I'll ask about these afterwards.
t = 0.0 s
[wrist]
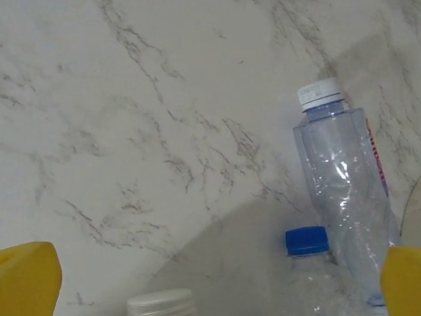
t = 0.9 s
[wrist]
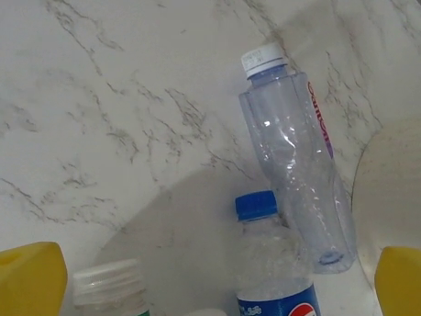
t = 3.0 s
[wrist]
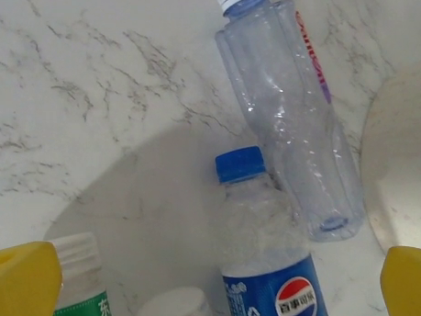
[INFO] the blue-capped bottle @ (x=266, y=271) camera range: 20 centimeters
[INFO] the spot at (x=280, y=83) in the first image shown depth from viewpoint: 30 centimeters
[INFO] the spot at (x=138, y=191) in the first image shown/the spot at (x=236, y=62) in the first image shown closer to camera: the spot at (x=138, y=191) in the first image shown
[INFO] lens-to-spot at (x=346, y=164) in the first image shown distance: 26 centimeters
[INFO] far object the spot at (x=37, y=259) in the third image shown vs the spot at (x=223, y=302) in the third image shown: the spot at (x=223, y=302) in the third image shown
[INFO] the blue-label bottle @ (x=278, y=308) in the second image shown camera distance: 24 centimeters
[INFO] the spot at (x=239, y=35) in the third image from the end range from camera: 29 centimeters
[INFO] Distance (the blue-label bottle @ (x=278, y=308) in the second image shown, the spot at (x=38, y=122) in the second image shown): 19 centimeters
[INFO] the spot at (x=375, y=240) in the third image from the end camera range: 26 centimeters
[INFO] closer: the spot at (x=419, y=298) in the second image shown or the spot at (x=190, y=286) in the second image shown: the spot at (x=419, y=298) in the second image shown
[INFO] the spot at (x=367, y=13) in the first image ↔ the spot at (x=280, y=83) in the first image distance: 15 centimeters
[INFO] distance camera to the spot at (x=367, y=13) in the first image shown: 36 centimeters
